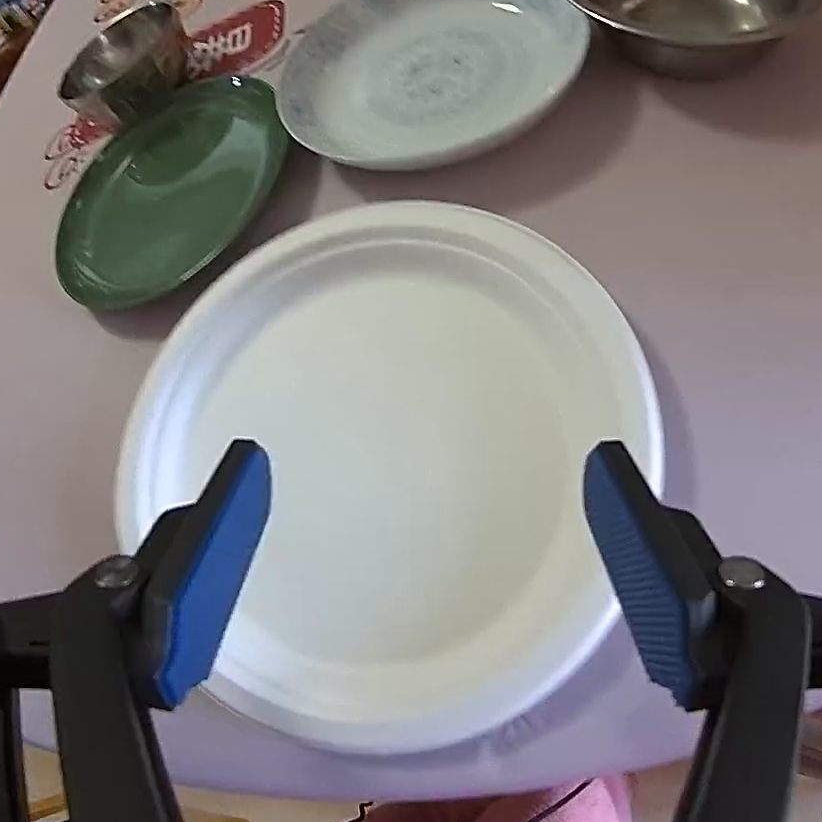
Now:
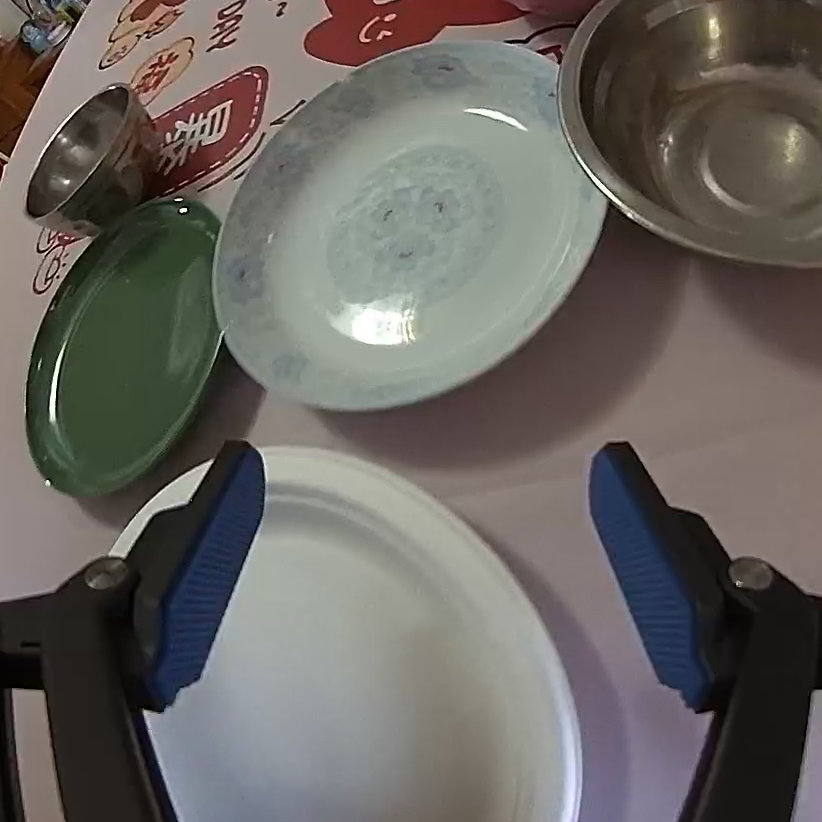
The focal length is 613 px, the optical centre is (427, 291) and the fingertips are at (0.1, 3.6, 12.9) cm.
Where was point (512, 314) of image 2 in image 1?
[520, 112]
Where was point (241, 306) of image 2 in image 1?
[302, 127]
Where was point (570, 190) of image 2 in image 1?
[556, 41]
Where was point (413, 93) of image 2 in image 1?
out of view
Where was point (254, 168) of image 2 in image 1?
[295, 52]
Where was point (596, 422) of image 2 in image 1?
[588, 180]
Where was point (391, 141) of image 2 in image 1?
[411, 27]
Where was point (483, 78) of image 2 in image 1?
out of view
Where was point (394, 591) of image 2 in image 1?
[457, 300]
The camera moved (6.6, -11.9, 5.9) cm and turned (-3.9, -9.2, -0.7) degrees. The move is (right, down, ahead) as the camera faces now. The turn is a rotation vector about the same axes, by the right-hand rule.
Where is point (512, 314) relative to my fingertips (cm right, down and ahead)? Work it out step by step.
Match in image 1: (520, 112)
Lens distortion: small
With the camera's turn undone = (520, 112) rotated by (3.9, 9.2, 0.7) degrees = (630, 59)
Parallax in y = 59 - 314 = -255 px
Pixels from centre = 59 - 291 = -232 px
Depth = (focal length · move down - pixels from centre · move ahead) / parallax = (613 · (-11.9) - (-232) · 5.9) / (-255) = (-7294.7 - (-1368.8)) / (-255) = -5925.9 / (-255) = 23.2 cm
Right of the camera = (x - centre x) · depth / focal length = (512 - 427) · 23.2 / 613 = 3.2 cm
Down from the camera = (y - centre y) · depth / focal length = (314 - 291) · 23.2 / 613 = 0.9 cm
Offset = (right, down, depth) - fingertips = (3.2, 0.9, 23.2) - (0.1, 3.6, 12.9) = (3.1, -2.7, 10.3) cm
Would closing now pinch that exact spot? no
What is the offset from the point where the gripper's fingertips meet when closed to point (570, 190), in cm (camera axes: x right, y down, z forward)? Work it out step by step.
Match in image 1: (556, 41)
Lens distortion: too large to triangulate
Depth ≈ 22.9 cm
Right of the camera ≈ 5.5 cm
Down from the camera ≈ -3.9 cm
Offset = (right, down, depth) - fingertips = (5.5, -3.9, 22.9) - (0.1, 3.6, 12.9) = (5.4, -7.5, 10.0) cm
Would closing now pinch that exact spot? no
